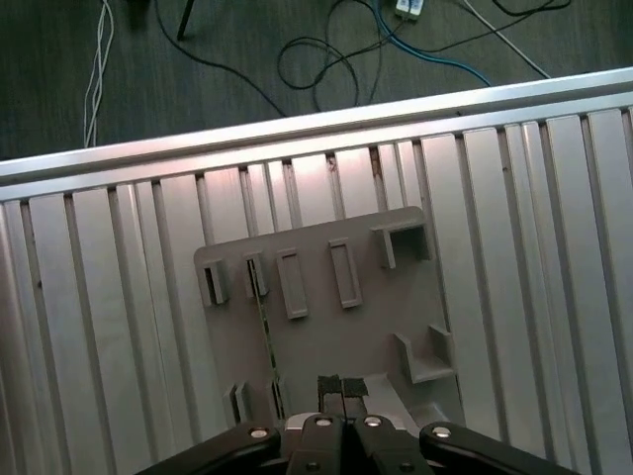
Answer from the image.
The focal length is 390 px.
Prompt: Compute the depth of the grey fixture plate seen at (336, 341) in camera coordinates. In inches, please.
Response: 13.6 in

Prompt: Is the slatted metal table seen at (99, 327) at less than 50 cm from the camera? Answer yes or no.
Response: yes

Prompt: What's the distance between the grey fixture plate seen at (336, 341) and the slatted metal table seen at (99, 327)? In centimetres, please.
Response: 21.3 cm

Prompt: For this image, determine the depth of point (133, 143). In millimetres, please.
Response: 350 mm

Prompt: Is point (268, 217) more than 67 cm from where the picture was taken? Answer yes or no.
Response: no

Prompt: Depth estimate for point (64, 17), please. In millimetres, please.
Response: 1183 mm

